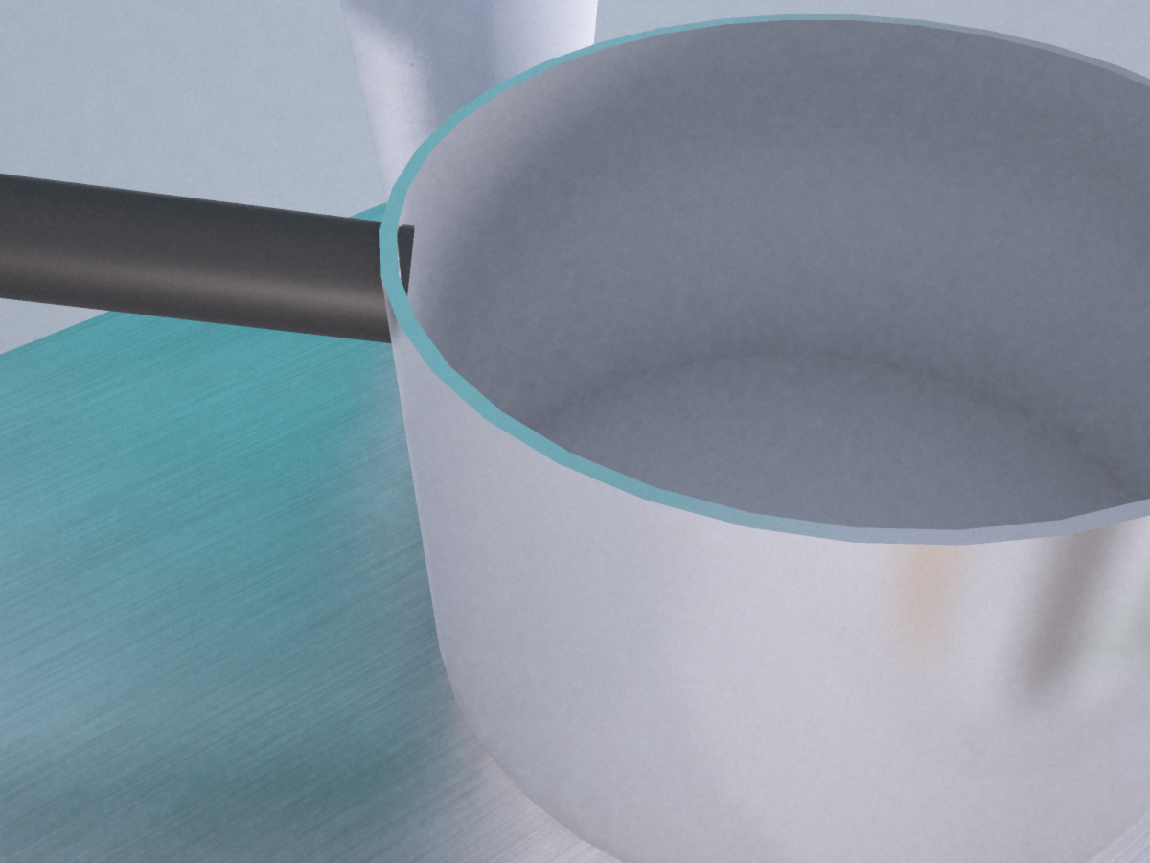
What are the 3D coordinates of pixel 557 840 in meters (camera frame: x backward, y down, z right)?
(-0.277, 0.077, -0.003)

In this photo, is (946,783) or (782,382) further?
(782,382)

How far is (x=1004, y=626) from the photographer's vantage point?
0.697 ft

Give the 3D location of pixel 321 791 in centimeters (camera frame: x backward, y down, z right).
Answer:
(-28.6, 7.0, -4.9)

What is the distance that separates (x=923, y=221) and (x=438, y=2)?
125 millimetres

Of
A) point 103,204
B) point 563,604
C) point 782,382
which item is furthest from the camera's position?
point 782,382

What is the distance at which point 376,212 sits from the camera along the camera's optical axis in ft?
1.48

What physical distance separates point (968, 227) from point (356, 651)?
0.563 feet

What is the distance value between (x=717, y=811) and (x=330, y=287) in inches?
4.42

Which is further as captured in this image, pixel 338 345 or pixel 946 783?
pixel 338 345

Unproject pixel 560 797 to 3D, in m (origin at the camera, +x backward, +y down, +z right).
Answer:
(-0.274, 0.068, -0.003)

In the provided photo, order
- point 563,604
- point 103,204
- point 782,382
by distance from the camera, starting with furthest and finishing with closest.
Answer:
point 782,382, point 103,204, point 563,604

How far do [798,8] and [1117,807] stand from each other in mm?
3261

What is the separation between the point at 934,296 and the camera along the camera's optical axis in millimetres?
363

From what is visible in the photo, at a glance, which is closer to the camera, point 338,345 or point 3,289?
point 3,289

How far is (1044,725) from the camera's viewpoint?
0.759 feet

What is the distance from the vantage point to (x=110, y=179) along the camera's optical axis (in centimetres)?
280.4

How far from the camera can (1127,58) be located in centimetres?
310.8

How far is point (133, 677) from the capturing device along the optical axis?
1.016 ft

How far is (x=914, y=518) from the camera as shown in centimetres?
33.6

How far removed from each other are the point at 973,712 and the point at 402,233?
12.7 cm

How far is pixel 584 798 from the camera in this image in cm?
26.7

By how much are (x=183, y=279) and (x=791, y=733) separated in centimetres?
12.8
